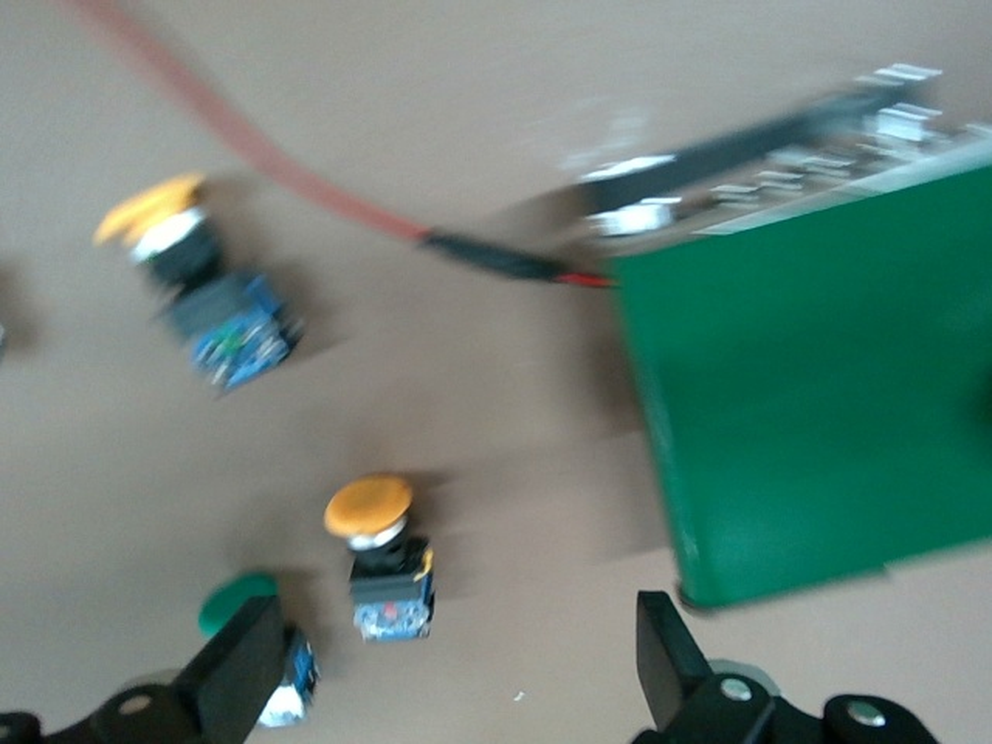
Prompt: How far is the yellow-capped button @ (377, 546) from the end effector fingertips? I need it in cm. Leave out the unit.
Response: 12.2

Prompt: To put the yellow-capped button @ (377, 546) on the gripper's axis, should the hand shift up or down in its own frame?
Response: down

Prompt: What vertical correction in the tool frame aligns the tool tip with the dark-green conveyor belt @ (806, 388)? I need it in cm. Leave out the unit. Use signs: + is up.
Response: 5.5

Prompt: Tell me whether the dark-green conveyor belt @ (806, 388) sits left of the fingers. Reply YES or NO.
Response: NO.

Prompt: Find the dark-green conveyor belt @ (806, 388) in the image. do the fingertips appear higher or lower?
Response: Lower.

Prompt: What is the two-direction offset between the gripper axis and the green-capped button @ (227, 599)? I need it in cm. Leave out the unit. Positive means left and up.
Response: [12.6, -5.9]

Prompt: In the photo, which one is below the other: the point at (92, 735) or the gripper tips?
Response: The point at (92, 735).

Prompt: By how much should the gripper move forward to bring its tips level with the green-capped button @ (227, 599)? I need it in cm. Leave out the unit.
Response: 12.8

